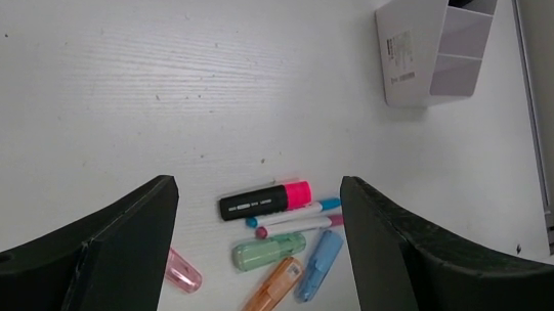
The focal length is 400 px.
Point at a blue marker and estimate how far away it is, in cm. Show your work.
Location: (330, 242)
Endpoints: (300, 299), (336, 233)
Size in pixels = √((336 − 300)² + (299 − 233)²) = 75 px
Physical size ≈ 8.5 cm
Depth = focal length × physical size ÷ size in pixels = 400 × 8.5 ÷ 75 = 45.3 cm
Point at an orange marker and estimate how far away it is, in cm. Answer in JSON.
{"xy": [287, 273], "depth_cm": 42.7}
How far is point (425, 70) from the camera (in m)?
0.48
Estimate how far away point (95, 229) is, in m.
0.09
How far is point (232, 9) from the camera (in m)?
0.45
